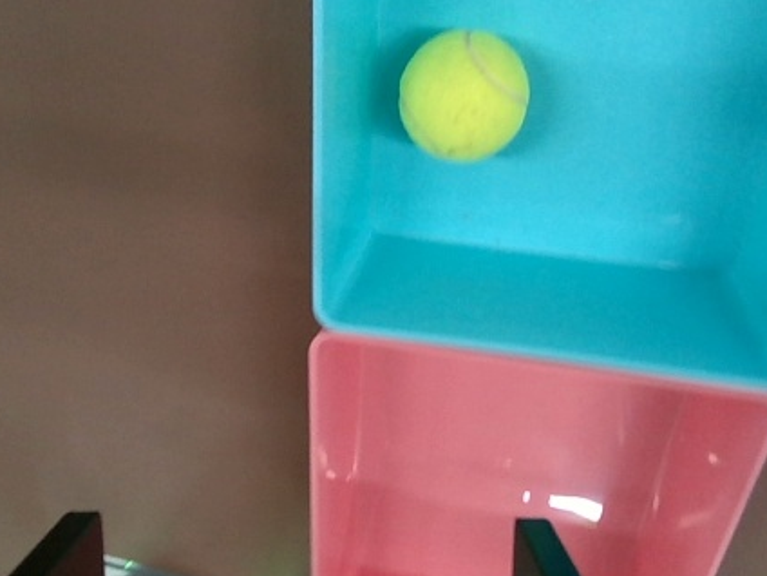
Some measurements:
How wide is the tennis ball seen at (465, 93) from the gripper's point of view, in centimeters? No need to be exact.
About 6 cm.
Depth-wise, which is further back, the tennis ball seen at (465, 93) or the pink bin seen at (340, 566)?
Probably the pink bin.
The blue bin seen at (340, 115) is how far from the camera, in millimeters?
Somewhere near 334 mm.
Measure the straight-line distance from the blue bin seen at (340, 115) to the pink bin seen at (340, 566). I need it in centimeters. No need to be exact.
36 cm or so.
